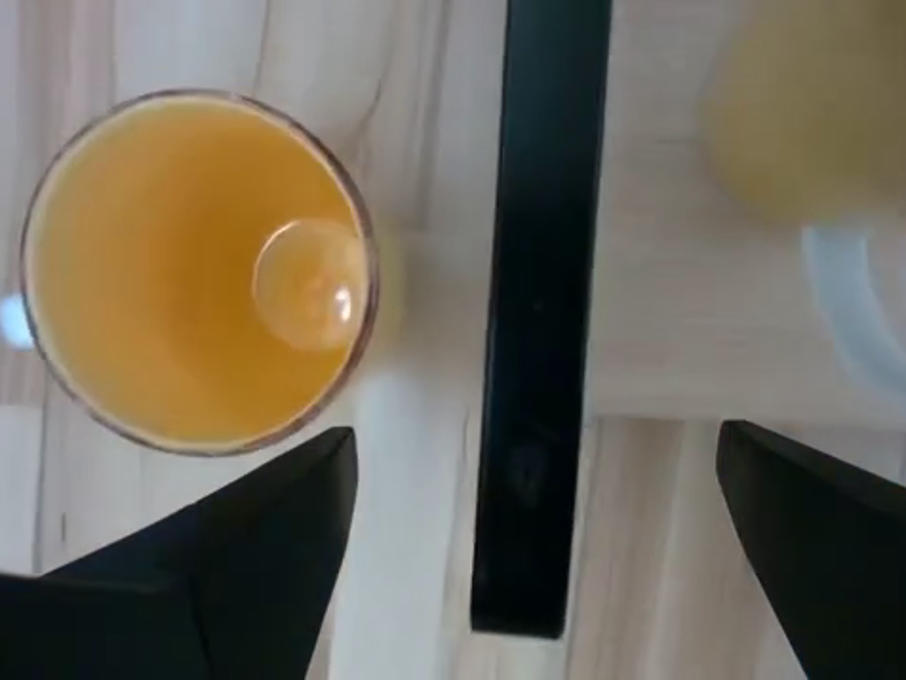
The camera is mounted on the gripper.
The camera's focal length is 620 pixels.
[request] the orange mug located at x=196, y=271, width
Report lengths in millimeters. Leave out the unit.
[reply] 110
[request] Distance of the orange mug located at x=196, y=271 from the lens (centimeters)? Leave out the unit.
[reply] 19.1
